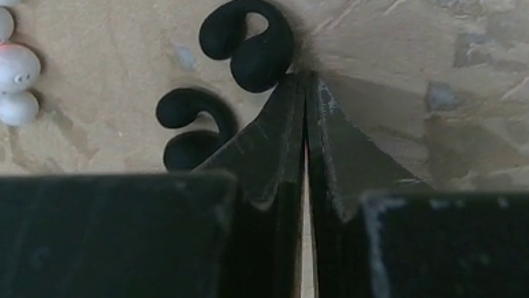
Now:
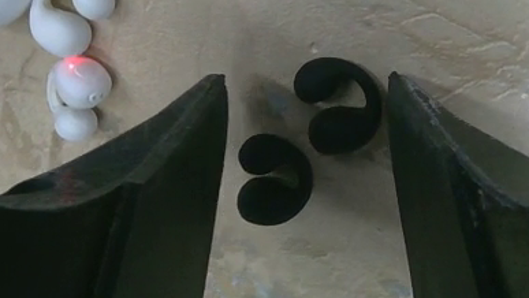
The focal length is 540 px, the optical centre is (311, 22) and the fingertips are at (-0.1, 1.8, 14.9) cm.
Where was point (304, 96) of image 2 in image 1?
[206, 46]
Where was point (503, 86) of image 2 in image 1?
out of view
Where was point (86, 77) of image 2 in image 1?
[9, 61]
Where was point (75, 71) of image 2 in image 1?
out of view
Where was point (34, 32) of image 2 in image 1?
out of view
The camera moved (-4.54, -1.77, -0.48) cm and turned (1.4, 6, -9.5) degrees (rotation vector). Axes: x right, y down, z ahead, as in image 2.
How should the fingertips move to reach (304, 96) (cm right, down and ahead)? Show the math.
Same point in image 1: (206, 46)
Lens distortion: small
Without the rotation = (206, 46) rotated by (-1.4, -6, 9.5) degrees = (142, 37)
Parallax in x = 142 - 304 = -162 px
Pixels from centre = 142 - 311 = -169 px
Depth = (focal length * move right - pixels from centre * move ahead) / parallax = (540 * (-4.54) - (-169) * (-0.48)) / (-162) = (-2451.6 - 81.12) / (-162) = -2532.72 / (-162) = 15.6 cm
Right of the camera = (x - centre x) * depth / focal length = (304 - 311) * 15.6 / 540 = -0.2 cm
Down from the camera = (y - centre y) * depth / focal length = (96 - 22) * 15.6 / 540 = 2.1 cm
From the fingertips = (right, down, depth) - fingertips = (-0.2, 2.1, 15.6) - (-0.1, 1.8, 14.9) = (-0.1, 0.3, 0.7) cm
Between the fingers? yes
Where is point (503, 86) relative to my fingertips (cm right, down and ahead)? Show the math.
Same point in image 1: out of view, so can't triangulate
Depth by eye ≈ 14.4 cm
Right of the camera = (x - centre x) * depth / focal length = (503 - 311) * 14.4 / 540 = 5.1 cm
Down from the camera = (y - centre y) * depth / focal length = (86 - 22) * 14.4 / 540 = 1.7 cm
From the fingertips = (right, down, depth) - fingertips = (5.1, 1.7, 14.4) - (-0.1, 1.8, 14.9) = (5.2, -0.1, -0.5) cm
Between the fingers? no
